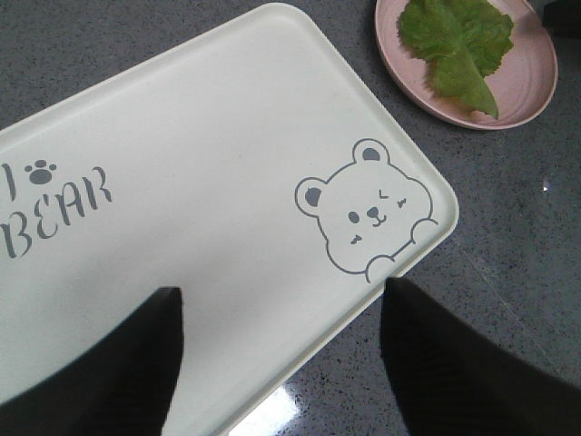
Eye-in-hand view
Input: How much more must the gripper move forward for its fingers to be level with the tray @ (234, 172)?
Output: 252 mm.
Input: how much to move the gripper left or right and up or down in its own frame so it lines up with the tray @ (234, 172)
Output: Left 34 mm / down 43 mm.
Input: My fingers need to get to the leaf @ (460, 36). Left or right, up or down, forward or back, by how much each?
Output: Right 183 mm / up 57 mm / forward 370 mm.
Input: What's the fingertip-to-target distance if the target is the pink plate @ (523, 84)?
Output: 449 mm.
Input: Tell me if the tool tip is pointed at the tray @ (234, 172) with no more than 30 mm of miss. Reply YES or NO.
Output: NO.
